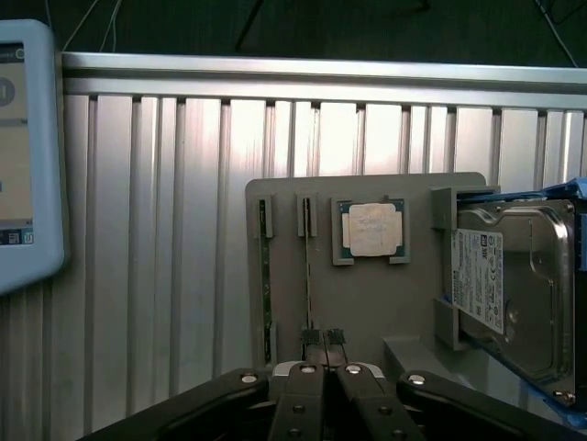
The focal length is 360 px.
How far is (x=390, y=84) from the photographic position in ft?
1.038

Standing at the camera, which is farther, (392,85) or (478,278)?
(392,85)

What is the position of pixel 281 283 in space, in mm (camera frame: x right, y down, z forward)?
(-10, 50, 313)

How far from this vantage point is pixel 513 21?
3.640ft

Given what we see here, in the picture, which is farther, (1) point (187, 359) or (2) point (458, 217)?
(1) point (187, 359)

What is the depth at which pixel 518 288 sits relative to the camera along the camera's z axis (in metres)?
0.201

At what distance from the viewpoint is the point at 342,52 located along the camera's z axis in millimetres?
1109

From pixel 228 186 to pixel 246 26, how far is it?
0.945 meters

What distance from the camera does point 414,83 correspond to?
0.317 m

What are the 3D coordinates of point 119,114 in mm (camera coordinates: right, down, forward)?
(-155, -99, 321)

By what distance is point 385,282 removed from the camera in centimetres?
31.2

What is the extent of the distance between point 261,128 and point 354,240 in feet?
0.417

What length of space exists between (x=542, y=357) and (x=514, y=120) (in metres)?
0.217

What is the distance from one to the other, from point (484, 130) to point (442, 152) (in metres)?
0.042

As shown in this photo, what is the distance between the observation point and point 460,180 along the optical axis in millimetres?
311

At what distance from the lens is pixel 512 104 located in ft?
1.029

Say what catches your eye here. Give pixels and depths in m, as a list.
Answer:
- tray (306, 267): 0.308 m

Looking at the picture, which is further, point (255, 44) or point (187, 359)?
point (255, 44)
